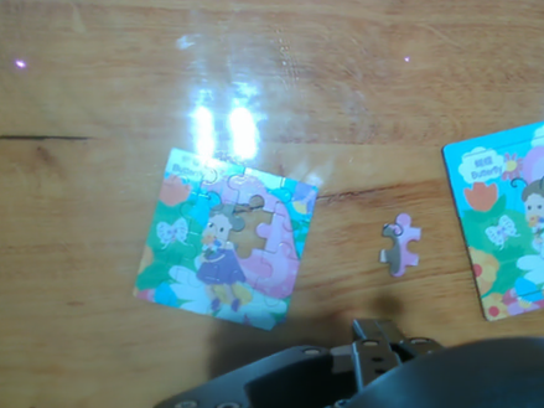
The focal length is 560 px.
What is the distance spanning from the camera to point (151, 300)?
0.440 meters

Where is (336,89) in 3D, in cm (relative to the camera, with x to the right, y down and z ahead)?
(5.2, -9.2, 45.4)

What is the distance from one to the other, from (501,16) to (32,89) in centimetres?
38.2

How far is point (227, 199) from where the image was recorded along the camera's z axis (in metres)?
0.444

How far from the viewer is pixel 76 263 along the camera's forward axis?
438mm

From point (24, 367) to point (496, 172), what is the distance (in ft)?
1.328

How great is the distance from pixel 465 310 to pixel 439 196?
9.6cm

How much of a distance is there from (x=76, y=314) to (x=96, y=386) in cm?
5.8

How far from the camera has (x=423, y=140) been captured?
458 millimetres

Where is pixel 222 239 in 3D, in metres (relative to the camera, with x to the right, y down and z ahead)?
(-0.039, 0.028, 0.443)

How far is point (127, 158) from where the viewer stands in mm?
441

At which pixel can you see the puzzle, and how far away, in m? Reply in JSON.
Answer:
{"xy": [226, 248], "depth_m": 0.443}

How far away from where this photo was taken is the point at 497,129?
0.463 metres

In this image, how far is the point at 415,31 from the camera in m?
0.460

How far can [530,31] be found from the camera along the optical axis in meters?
0.467
